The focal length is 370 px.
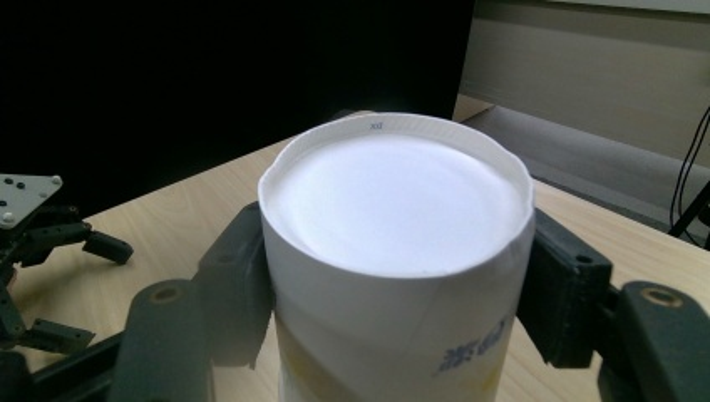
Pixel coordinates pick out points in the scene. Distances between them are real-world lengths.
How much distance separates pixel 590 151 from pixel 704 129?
51.8 centimetres

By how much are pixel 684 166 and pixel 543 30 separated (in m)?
0.691

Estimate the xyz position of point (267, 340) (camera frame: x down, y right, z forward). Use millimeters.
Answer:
(112, -70, 290)

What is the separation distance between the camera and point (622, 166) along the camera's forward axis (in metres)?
1.539

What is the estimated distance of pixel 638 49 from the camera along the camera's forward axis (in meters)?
1.216

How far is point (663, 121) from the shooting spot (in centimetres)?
125.5

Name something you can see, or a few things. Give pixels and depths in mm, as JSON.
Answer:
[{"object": "top cup", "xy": [394, 208], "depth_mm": 74}]

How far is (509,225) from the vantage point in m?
0.069

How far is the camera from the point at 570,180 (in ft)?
5.693

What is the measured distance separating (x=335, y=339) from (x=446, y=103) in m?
1.458

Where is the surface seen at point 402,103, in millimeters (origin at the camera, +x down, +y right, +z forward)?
(-330, 163, 1231)

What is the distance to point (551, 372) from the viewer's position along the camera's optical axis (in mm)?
258

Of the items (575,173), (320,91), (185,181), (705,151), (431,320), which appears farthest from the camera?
(575,173)

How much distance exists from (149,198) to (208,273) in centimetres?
45.9

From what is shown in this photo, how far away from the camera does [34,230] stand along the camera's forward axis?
0.309 metres

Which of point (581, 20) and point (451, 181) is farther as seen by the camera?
point (581, 20)

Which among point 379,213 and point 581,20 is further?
point 581,20

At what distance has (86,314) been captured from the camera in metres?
0.323
